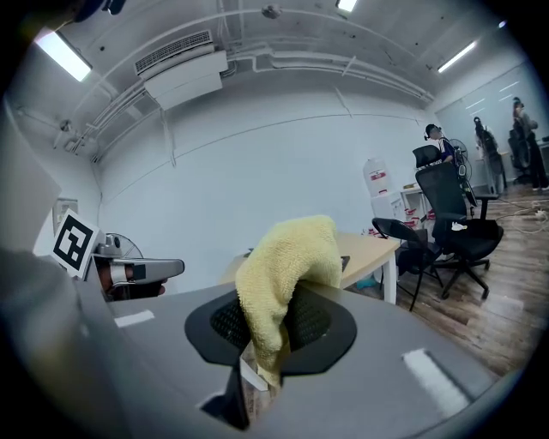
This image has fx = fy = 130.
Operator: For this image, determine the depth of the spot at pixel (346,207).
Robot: 1.45 m
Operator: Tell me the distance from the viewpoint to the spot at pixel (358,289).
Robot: 1.17 m
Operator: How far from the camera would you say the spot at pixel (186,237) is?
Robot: 1.31 m
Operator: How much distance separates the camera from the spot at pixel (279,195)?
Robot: 1.41 m
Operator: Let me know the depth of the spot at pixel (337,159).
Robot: 1.46 m
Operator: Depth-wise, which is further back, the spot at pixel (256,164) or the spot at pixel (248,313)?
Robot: The spot at pixel (256,164)
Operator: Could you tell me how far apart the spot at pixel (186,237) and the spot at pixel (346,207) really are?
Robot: 1.91 m
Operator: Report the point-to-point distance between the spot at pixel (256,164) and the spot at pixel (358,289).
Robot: 1.81 m
